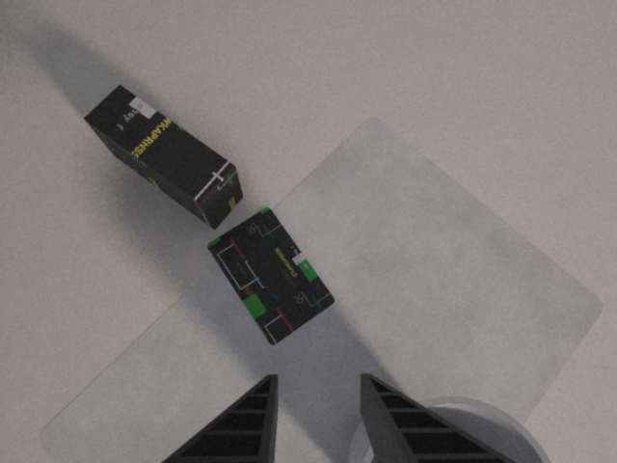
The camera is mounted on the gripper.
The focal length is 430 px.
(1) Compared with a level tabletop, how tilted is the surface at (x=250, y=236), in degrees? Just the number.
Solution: 0
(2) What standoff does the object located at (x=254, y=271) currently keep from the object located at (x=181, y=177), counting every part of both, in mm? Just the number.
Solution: 6
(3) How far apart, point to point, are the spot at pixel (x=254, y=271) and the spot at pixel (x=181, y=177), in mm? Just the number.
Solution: 83
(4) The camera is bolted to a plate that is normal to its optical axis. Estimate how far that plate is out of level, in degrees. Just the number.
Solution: 18
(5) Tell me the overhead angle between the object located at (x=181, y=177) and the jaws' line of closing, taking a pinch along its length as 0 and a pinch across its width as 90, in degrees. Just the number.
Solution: 36
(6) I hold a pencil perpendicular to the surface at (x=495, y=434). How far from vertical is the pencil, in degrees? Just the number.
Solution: 83
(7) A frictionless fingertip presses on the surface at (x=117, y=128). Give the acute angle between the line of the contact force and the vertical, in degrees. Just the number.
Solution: 0
